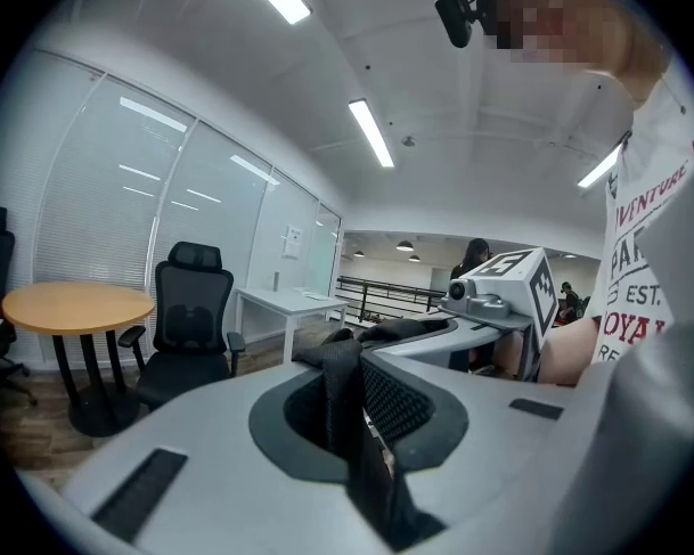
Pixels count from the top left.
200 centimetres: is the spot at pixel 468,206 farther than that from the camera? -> yes
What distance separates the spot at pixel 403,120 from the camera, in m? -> Looks like 1.980 metres.
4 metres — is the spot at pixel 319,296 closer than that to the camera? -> yes
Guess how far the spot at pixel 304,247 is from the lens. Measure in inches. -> I'd estimate 110.4 inches.
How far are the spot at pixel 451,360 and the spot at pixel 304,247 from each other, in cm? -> They're about 286.8 centimetres apart.
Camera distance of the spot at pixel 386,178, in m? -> That's 3.215 metres.
